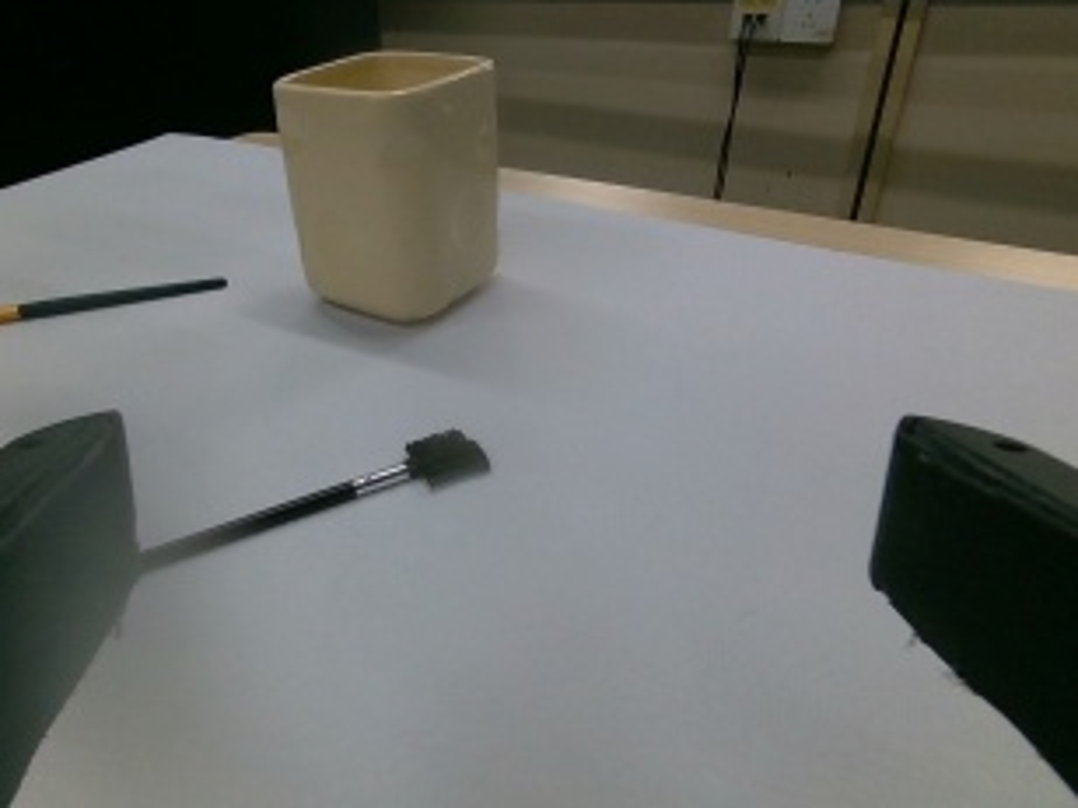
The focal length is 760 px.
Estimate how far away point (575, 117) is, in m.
1.585
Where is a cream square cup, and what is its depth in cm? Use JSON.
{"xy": [386, 117], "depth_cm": 31.1}
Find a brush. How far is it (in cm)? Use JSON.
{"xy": [446, 456], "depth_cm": 28.2}
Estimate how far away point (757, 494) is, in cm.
25.6
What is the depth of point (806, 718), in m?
0.187
